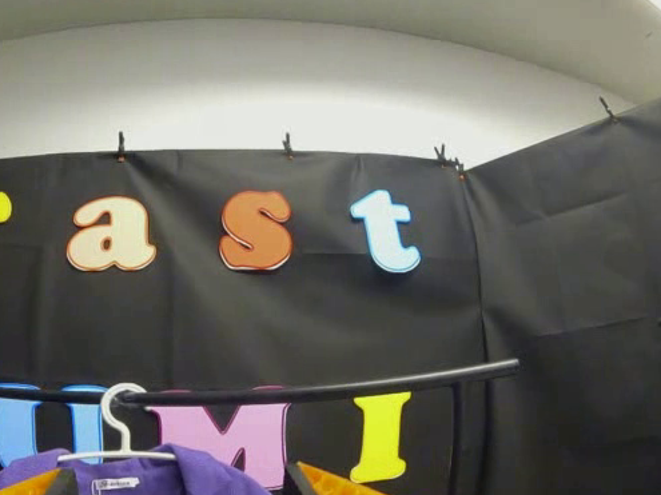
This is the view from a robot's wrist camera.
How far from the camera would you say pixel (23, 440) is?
About 0.655 m
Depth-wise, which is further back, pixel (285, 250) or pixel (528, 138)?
Pixel (528, 138)
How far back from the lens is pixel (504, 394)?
About 1.117 m
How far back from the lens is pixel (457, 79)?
About 2.107 m
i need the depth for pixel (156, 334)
About 0.881 m
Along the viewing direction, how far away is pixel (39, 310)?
About 0.799 m
